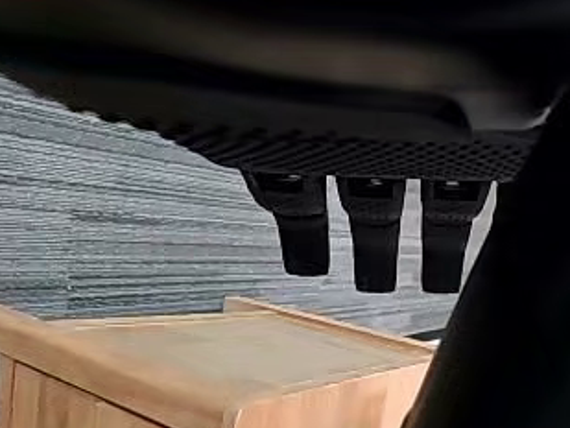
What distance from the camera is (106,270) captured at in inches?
30.95

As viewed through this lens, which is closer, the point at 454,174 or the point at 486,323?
the point at 486,323

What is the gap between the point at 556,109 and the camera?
2.34 inches

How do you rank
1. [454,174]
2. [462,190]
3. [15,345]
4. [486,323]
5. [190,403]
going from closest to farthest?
[486,323] < [454,174] < [462,190] < [190,403] < [15,345]

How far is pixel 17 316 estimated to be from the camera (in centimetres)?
64.6

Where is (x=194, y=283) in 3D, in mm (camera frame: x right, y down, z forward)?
(-128, 105, 879)

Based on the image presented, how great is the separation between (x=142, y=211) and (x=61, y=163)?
0.11 metres

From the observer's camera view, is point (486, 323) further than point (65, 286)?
No

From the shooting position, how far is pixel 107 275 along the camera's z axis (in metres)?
0.79

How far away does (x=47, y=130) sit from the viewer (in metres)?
0.72

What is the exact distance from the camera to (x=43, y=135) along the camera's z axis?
0.72 m

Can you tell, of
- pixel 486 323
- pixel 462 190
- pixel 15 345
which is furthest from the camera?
pixel 15 345

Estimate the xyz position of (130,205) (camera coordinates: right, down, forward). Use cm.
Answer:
(-19.1, -0.7, 80.2)

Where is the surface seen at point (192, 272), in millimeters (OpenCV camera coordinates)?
(-130, 88, 877)

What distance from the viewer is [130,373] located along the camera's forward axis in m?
0.50

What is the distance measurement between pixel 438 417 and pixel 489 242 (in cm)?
2.2

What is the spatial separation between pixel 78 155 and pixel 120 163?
0.05 meters

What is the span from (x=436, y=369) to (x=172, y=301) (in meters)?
0.82

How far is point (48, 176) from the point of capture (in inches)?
28.65

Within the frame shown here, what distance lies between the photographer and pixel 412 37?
2.09 inches

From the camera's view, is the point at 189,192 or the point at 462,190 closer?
the point at 462,190

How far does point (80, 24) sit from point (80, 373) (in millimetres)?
544

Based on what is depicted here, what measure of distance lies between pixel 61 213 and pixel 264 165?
68.7 cm
